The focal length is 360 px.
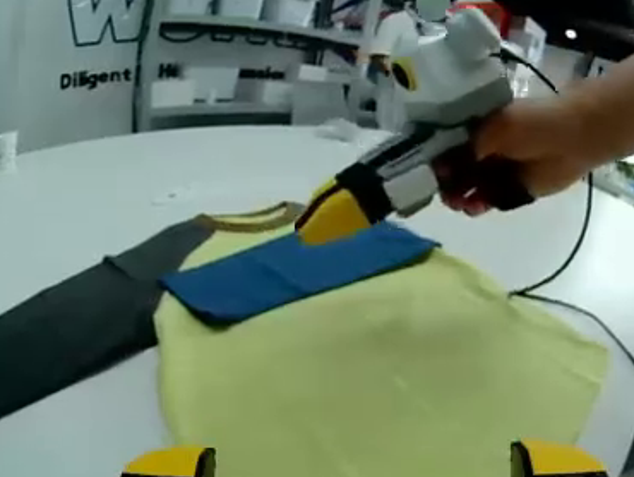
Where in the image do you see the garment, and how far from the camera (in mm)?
(382, 421), 206 mm

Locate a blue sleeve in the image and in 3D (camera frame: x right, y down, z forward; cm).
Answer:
(295, 263), at (-2.2, 2.5, 36.5)

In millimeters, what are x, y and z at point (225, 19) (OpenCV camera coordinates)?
(-577, -1287, 1823)

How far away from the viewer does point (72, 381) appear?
0.646 feet

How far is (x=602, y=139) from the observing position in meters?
0.194

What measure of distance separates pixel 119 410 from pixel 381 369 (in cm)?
18.5

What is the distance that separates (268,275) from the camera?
33.9 cm

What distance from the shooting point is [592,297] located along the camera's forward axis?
386 millimetres

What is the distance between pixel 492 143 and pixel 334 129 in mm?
907

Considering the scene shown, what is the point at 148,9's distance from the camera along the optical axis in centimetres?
197.1

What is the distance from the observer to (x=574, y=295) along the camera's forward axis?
385mm

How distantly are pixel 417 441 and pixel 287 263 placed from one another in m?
0.217

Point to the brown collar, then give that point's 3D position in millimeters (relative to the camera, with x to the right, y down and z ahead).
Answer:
(252,220), at (-80, -23, 448)

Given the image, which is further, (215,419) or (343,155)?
(343,155)

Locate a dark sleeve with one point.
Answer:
(12,366)

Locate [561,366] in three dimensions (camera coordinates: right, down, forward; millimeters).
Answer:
(219, 112, 261)

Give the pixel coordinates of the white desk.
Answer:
(21, 232)

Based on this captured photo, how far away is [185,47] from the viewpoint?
7.542 feet

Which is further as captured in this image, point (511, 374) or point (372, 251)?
point (372, 251)

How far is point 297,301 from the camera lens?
12.30 inches

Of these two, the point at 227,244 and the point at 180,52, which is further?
the point at 180,52

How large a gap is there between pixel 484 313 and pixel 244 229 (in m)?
0.280
